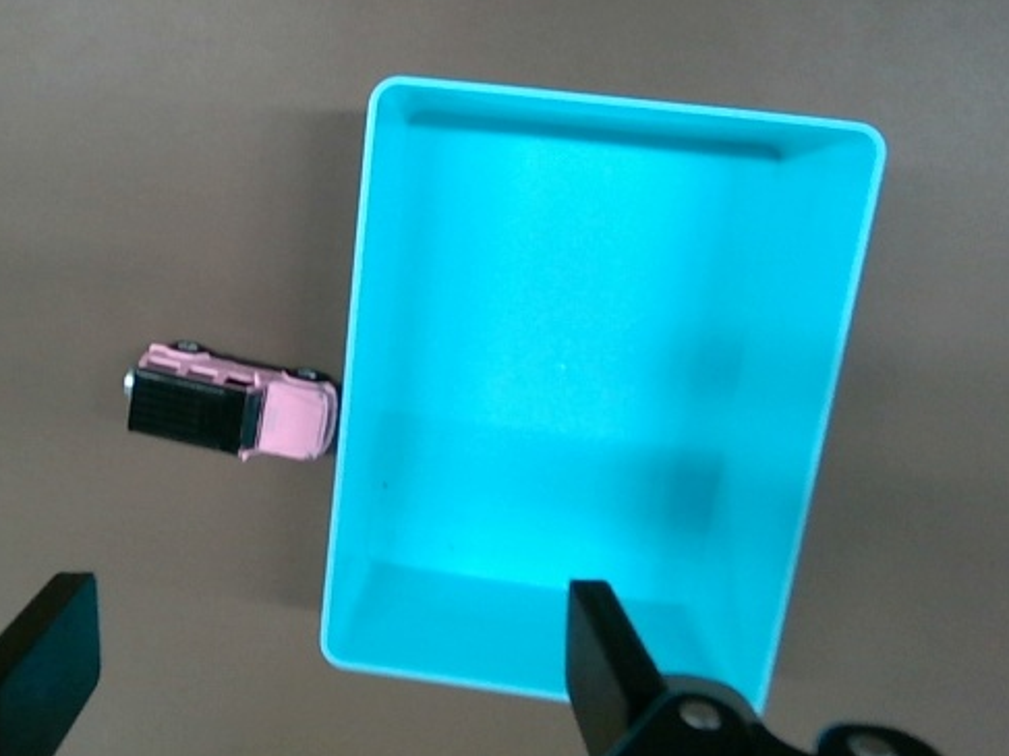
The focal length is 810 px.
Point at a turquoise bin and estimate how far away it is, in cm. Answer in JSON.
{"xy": [606, 286], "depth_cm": 48.8}
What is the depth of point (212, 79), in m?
0.49
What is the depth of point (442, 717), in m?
0.56
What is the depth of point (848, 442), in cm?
49.0
